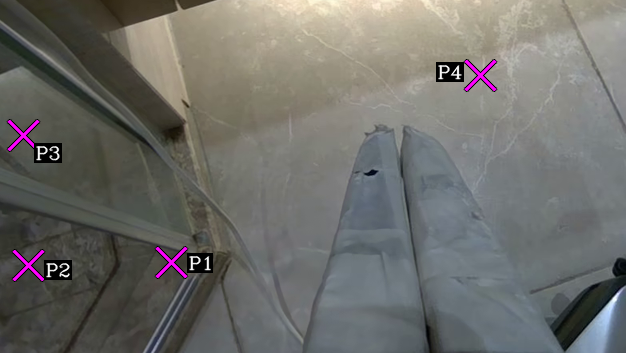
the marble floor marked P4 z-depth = 69.1 cm
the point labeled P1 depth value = 60.9 cm
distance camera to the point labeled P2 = 62.9 cm
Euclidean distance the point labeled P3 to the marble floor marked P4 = 55.4 cm
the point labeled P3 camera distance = 33.1 cm
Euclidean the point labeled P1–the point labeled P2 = 17.0 cm
